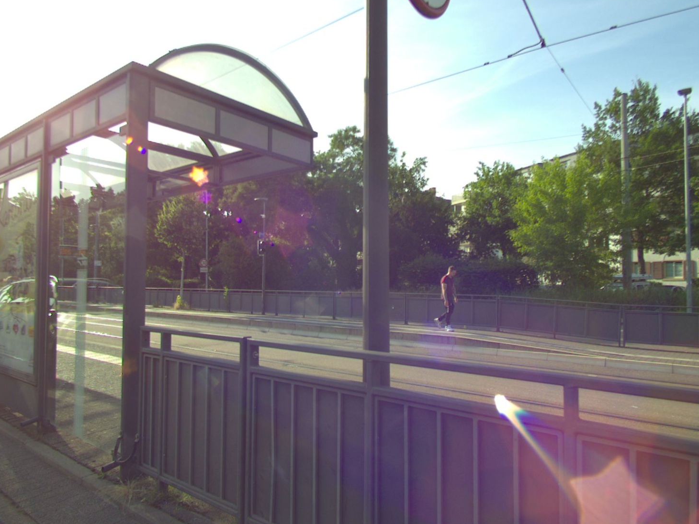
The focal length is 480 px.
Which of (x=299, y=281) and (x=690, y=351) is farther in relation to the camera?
(x=299, y=281)

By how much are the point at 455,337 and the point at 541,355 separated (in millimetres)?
1878

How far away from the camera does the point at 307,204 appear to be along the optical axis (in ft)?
103

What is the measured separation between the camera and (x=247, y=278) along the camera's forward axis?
3108cm

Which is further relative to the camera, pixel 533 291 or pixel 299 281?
pixel 299 281

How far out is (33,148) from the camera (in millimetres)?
3840

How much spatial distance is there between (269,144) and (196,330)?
1288 centimetres

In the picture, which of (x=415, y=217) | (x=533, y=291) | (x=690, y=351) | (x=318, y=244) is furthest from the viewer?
(x=415, y=217)

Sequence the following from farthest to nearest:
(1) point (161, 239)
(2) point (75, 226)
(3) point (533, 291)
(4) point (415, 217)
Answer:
(4) point (415, 217) → (3) point (533, 291) → (1) point (161, 239) → (2) point (75, 226)

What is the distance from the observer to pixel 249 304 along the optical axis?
1938cm

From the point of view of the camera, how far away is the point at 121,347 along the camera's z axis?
10880 millimetres

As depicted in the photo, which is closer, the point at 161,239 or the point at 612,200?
the point at 161,239

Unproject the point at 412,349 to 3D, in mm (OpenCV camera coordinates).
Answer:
(1463, 2014, 11524)

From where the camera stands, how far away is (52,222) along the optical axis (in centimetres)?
373

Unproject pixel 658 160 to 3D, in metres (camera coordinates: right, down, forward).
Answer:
(22.02, -7.07, 36.65)

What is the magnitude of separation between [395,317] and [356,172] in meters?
13.7

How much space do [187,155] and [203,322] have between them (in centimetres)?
1278

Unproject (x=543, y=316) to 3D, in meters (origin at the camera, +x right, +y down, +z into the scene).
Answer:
(4.96, 1.38, 12.86)

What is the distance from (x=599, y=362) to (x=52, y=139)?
31.3ft

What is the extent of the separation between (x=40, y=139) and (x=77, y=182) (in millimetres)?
851

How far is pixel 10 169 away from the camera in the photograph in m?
4.06

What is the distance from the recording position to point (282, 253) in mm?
34134

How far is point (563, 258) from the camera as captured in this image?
23.3 m
